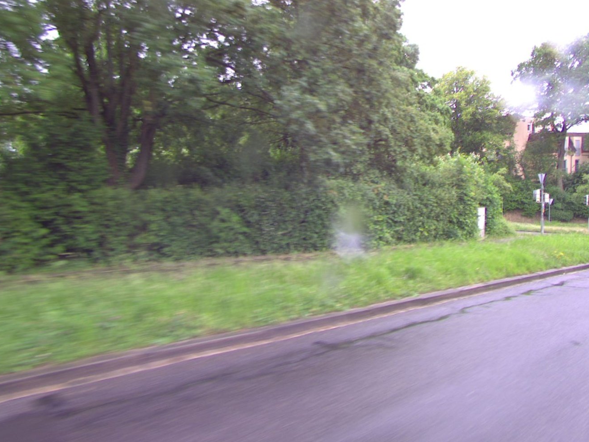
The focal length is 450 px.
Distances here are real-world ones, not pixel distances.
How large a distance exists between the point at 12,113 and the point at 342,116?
888cm

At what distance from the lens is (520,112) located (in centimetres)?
5774

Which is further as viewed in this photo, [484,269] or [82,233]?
[484,269]

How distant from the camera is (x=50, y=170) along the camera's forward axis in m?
8.58

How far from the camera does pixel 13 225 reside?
775 cm

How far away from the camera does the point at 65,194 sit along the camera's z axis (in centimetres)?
837

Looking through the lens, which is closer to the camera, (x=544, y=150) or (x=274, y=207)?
(x=274, y=207)

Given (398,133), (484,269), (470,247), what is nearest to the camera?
(484,269)

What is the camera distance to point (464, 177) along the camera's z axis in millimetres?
19426

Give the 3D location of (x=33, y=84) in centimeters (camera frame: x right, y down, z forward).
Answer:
(-355, -179, 600)

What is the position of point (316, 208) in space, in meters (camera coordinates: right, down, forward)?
(0.63, -0.33, 12.61)

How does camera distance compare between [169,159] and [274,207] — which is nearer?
[274,207]

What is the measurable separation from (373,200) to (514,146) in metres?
47.8

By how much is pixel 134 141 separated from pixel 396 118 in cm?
943

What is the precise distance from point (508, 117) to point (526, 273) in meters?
53.1

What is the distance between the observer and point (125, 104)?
38.4 feet

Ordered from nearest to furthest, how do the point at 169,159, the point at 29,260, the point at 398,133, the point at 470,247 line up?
the point at 29,260
the point at 470,247
the point at 169,159
the point at 398,133

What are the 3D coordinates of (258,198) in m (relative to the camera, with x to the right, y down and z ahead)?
(-0.92, -0.55, 11.25)

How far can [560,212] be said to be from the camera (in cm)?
5442

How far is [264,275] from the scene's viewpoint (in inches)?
277

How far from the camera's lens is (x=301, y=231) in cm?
1246

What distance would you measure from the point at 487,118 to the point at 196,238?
5232cm

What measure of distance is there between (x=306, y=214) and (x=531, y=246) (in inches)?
264
